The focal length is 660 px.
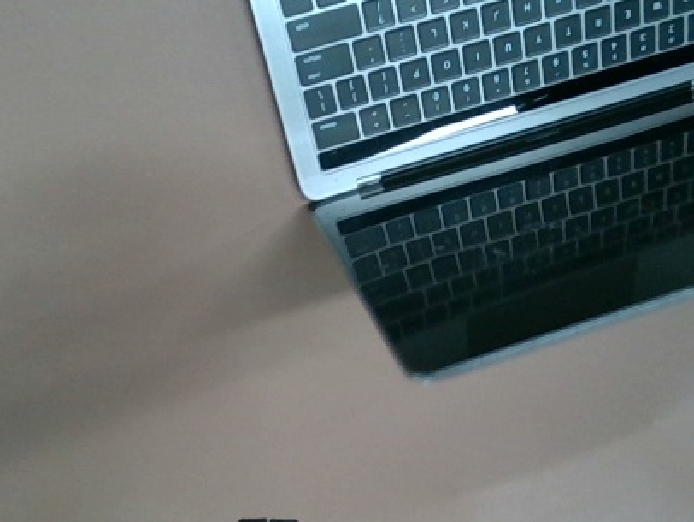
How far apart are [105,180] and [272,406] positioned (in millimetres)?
185

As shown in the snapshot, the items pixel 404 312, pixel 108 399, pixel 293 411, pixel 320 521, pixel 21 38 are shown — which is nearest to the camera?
pixel 404 312

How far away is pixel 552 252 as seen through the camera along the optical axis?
0.271m

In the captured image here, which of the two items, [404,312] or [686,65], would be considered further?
[686,65]

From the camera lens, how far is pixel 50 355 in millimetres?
400

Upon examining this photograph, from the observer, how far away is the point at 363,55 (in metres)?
0.379

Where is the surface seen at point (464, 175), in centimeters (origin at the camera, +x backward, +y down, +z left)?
(-39.0, -4.9, -6.7)

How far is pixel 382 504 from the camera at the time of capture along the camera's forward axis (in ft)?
1.633

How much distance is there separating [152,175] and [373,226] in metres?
0.133

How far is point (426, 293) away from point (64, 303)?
24.1 cm

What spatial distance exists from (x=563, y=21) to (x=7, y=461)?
442 millimetres

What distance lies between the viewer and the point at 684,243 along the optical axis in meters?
0.250

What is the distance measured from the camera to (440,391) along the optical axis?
1.556 feet

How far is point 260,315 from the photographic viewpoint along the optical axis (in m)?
0.423

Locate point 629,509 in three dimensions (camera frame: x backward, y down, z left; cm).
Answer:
(-55.8, 21.0, -23.9)

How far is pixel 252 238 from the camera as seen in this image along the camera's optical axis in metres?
0.405

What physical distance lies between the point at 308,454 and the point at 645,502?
301mm

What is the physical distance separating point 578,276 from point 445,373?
71 mm

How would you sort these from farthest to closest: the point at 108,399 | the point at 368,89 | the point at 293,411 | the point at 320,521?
1. the point at 320,521
2. the point at 293,411
3. the point at 108,399
4. the point at 368,89

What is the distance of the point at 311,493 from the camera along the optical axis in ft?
1.574

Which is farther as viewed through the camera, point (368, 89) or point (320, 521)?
point (320, 521)

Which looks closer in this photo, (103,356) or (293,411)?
(103,356)

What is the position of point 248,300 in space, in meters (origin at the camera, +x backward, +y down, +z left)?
(-0.418, 0.025, 0.063)
